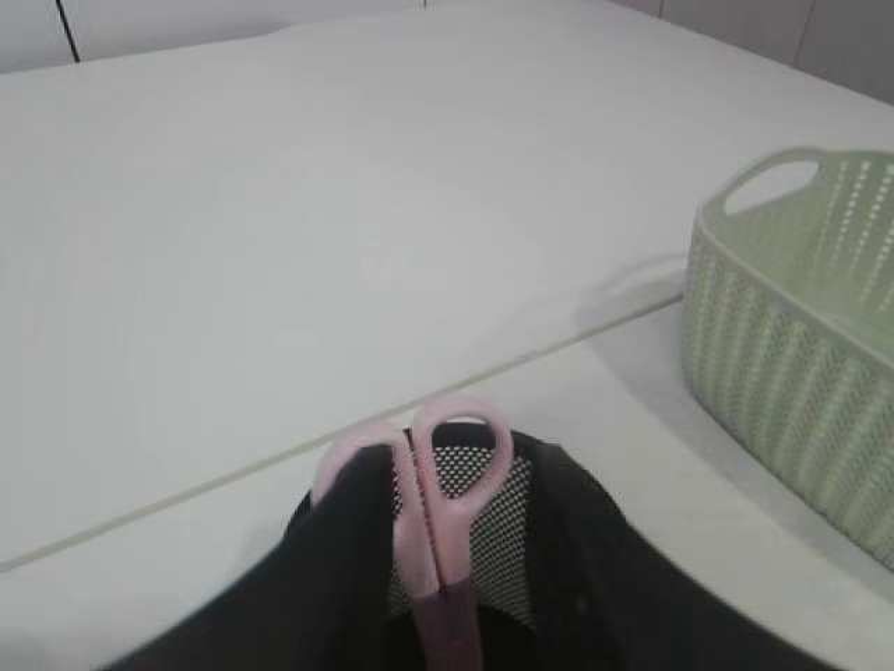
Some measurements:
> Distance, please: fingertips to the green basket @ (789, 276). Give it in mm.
approx. 319mm
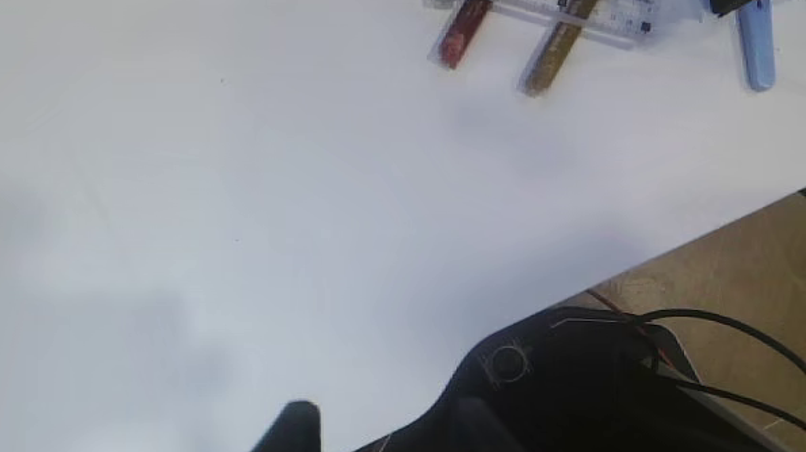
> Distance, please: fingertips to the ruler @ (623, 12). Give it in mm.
approx. 349mm
